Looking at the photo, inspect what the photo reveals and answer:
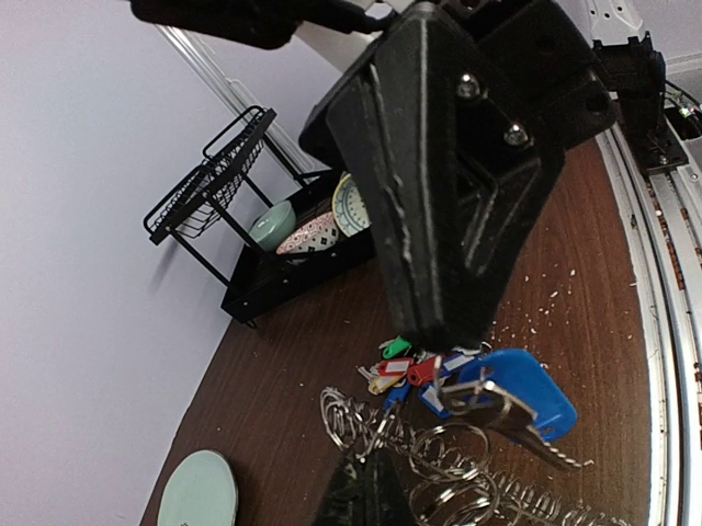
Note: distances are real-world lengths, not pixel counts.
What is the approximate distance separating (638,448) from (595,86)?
26.9 centimetres

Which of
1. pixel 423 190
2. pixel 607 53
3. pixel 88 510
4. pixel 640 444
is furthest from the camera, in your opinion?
pixel 88 510

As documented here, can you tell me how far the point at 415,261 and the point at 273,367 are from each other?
0.515 m

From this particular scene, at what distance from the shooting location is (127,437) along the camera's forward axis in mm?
516

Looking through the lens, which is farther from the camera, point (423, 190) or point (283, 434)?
point (283, 434)

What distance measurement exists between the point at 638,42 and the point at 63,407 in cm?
94.0

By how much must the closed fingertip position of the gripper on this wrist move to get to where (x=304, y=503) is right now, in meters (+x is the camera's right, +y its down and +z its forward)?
(-0.064, 0.203, 0.258)

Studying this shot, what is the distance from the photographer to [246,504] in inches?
15.44

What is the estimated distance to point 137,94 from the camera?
2.039 feet

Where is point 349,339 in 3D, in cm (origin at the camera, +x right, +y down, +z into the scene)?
(-1.6, 8.7, 48.6)

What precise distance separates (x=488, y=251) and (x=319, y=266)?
47.3 cm

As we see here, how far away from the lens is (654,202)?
32.9 cm

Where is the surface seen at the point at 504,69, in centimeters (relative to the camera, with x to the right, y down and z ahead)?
(4.3, -6.1, 9.3)

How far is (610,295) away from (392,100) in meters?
0.330

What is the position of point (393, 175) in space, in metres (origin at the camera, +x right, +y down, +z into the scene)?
(0.007, -0.021, 0.079)

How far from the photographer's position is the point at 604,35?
11.61 inches

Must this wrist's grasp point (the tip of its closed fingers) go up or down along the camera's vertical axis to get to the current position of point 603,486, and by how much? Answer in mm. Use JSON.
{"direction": "down", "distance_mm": 110}

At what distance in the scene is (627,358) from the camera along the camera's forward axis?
257mm

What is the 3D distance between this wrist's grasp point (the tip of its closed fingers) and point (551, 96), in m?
0.121

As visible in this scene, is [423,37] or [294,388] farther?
[294,388]

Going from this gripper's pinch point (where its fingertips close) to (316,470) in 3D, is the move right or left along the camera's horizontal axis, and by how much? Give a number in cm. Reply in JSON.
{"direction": "left", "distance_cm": 5.2}

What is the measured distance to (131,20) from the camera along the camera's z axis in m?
0.601

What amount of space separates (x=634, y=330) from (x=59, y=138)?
34.73 inches

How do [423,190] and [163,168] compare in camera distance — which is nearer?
[423,190]

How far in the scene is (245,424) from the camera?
495mm

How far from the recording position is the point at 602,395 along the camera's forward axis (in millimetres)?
254

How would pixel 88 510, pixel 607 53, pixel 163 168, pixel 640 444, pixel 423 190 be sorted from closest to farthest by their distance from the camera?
pixel 423 190 < pixel 640 444 < pixel 607 53 < pixel 88 510 < pixel 163 168
